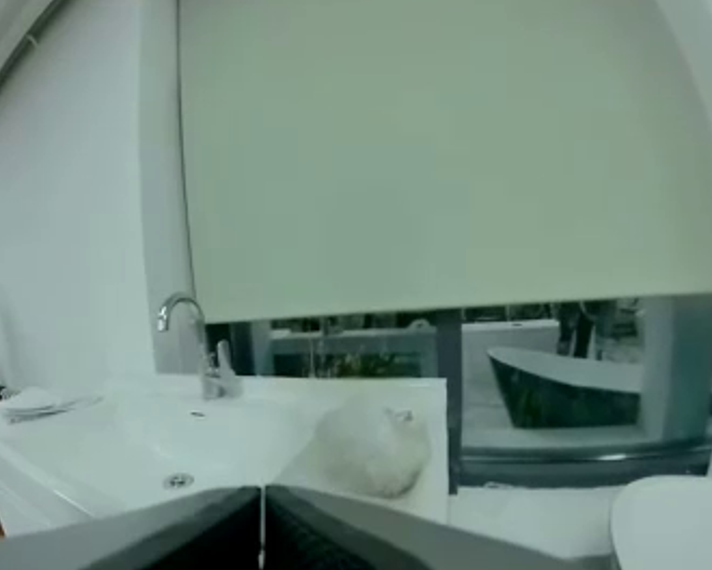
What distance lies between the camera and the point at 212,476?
1.804ft

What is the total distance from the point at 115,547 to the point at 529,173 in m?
0.926

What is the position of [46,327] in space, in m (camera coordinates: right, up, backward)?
(-1.268, -0.148, -0.954)

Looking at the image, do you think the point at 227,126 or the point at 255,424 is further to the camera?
the point at 227,126

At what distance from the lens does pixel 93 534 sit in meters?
0.048

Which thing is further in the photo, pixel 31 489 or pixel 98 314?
pixel 98 314

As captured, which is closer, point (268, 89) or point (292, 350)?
point (268, 89)

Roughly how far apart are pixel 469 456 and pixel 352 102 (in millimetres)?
1105

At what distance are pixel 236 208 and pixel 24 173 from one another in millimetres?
1220

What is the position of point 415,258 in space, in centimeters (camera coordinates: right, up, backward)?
(14.7, 6.6, -82.8)

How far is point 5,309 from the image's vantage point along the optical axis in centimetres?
107.6

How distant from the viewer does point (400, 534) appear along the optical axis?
0.071 metres

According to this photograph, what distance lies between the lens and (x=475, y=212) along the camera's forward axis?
80.0 centimetres

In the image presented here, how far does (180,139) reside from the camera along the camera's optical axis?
0.998 m

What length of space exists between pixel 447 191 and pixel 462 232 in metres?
0.106

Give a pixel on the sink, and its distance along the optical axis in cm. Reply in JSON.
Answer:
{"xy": [115, 448], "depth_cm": 56.6}

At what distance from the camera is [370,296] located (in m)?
0.852

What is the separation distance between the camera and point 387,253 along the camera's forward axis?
843 mm
